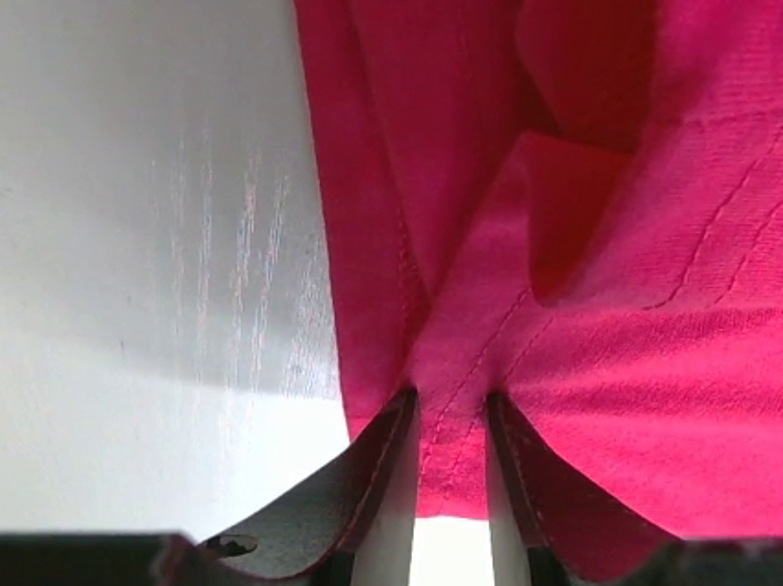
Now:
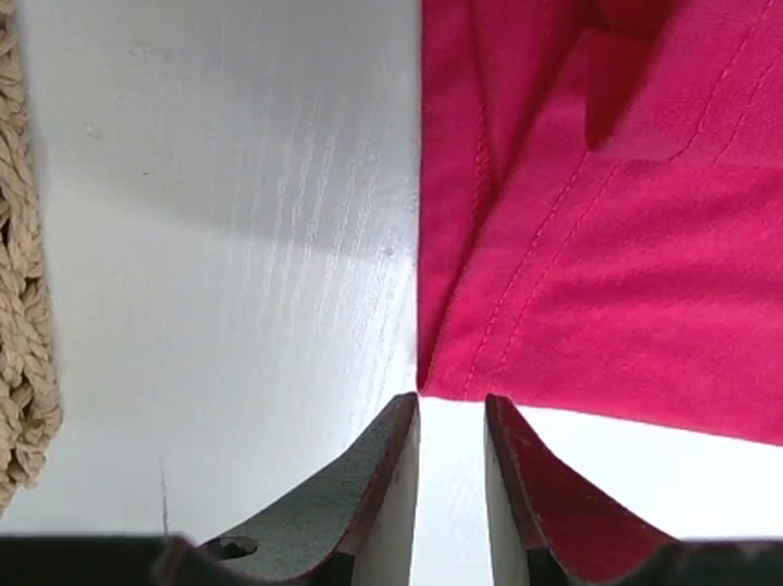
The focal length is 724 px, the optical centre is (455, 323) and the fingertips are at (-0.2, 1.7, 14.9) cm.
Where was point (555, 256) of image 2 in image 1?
[508, 371]
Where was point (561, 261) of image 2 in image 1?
[516, 376]
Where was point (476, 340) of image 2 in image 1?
[421, 449]
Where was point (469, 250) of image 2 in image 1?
[401, 364]
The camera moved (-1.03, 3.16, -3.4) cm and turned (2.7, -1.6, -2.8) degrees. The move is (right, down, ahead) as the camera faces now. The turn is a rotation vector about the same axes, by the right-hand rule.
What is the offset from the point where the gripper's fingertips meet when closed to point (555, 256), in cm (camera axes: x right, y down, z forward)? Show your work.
In image 1: (508, 371)
Lens distortion: small
Without the rotation = (508, 371) rotated by (-2.7, 1.6, 2.8) degrees = (525, 409)
Parallax in y = 409 − 256 = 153 px
Pixels from centre = 409 − 323 = 86 px
Depth = (focal length × move down − pixels from centre × move ahead) / parallax = (724 × 3.16 − 86 × (-3.4)) / 153 = (2287.84 − (-292.4)) / 153 = 2580.24 / 153 = 16.9 cm
Right of the camera = (x − centre x) × depth / focal length = (555 − 455) × 16.9 / 724 = 2.3 cm
Down from the camera = (y − centre y) × depth / focal length = (256 − 323) × 16.9 / 724 = -1.6 cm
Offset = (right, down, depth) − fingertips = (2.3, -1.6, 16.9) − (-0.2, 1.7, 14.9) = (2.5, -3.3, 2.0) cm
Between the fingers? no
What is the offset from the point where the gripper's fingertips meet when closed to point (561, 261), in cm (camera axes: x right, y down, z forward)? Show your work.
In image 1: (516, 376)
Lens distortion: small
Without the rotation = (516, 376) rotated by (-2.7, 1.6, 2.8) degrees = (533, 414)
Parallax in y = 414 − 261 = 153 px
Pixels from centre = 414 − 323 = 91 px
Depth = (focal length × move down − pixels from centre × move ahead) / parallax = (724 × 3.16 − 91 × (-3.4)) / 153 = (2287.84 − (-309.4)) / 153 = 2597.24 / 153 = 17.0 cm
Right of the camera = (x − centre x) × depth / focal length = (561 − 455) × 17.0 / 724 = 2.5 cm
Down from the camera = (y − centre y) × depth / focal length = (261 − 323) × 17.0 / 724 = -1.5 cm
Offset = (right, down, depth) − fingertips = (2.5, -1.5, 17.0) − (-0.2, 1.7, 14.9) = (2.7, -3.2, 2.1) cm
Between the fingers? no
